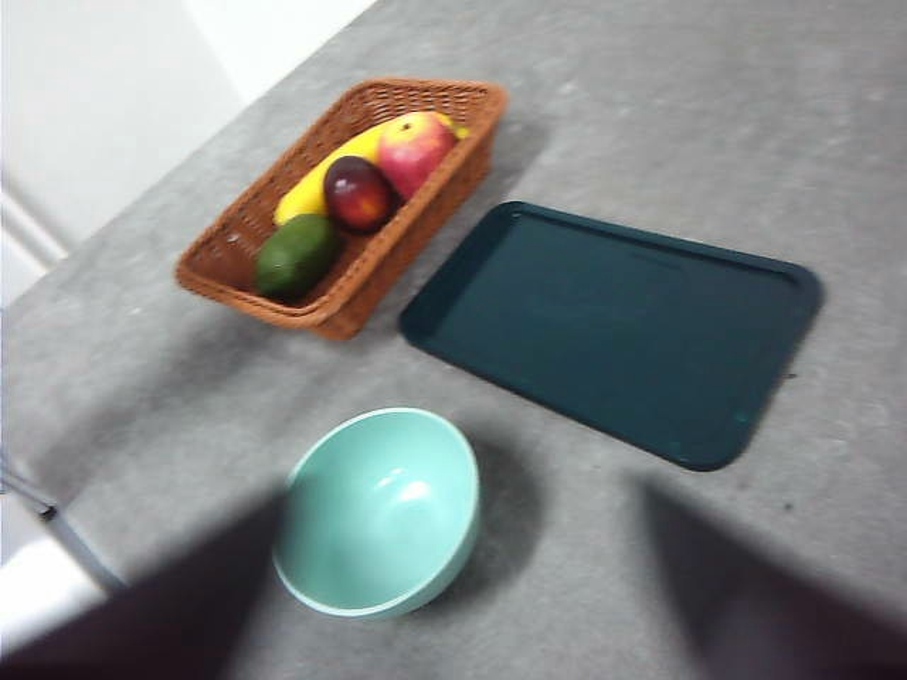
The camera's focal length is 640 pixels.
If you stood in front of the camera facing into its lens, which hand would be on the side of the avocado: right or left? right
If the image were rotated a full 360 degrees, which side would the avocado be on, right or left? left
